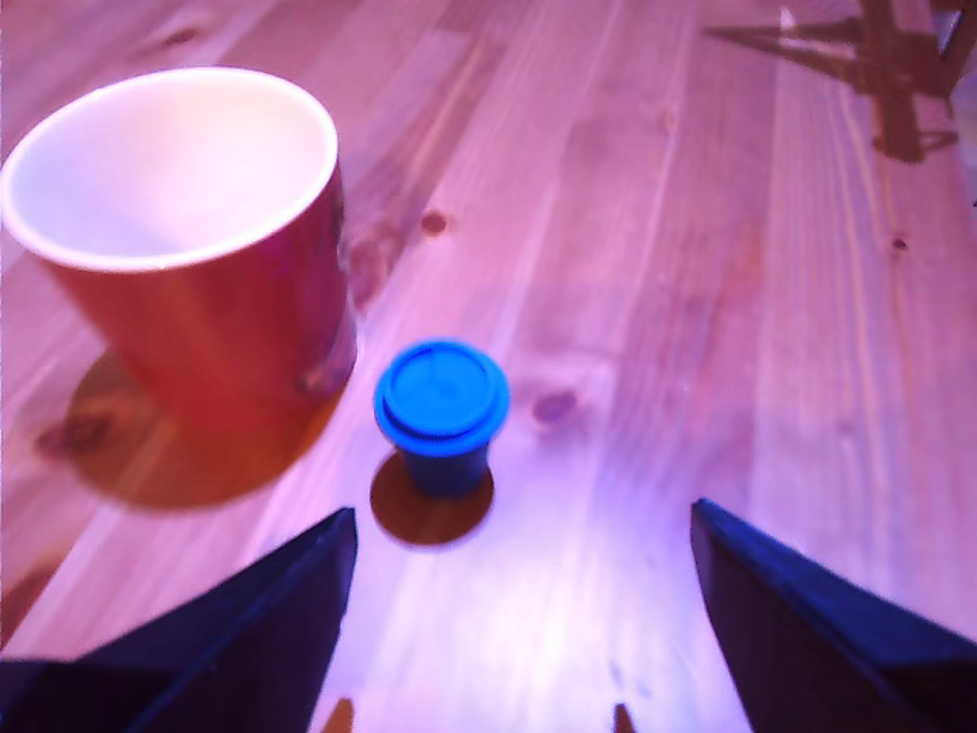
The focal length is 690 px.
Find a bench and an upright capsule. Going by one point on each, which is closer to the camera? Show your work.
Bench: pixel (718, 306), depth ≈ 26.1 cm
Upright capsule: pixel (441, 400), depth ≈ 17.8 cm
Depths: 17.8 < 26.1
Closer: upright capsule
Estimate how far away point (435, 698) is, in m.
0.176
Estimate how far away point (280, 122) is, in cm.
19.9
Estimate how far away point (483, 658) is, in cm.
18.2
